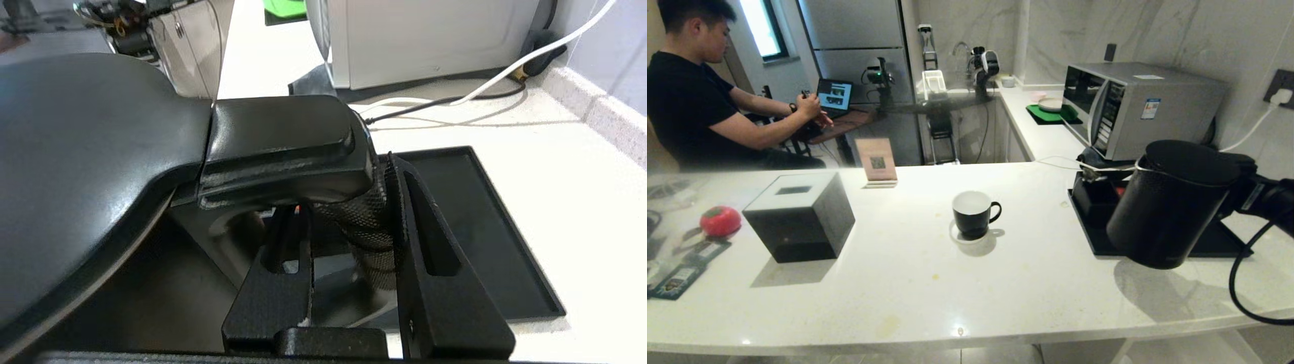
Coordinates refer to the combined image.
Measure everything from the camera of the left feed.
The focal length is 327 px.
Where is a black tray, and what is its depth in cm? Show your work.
Location: (480, 222)
Edge pixels: (434, 150), (542, 317)
Apparent size = sqrt((542 - 434)**2 + (317 - 150)**2) = 199 px
True size ~ 24.2 cm
Depth = focal length * true size / apparent size = 327 * 24.2 / 199 = 39.8 cm
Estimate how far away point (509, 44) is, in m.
0.566
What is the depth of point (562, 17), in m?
0.512
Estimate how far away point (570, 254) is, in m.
0.348
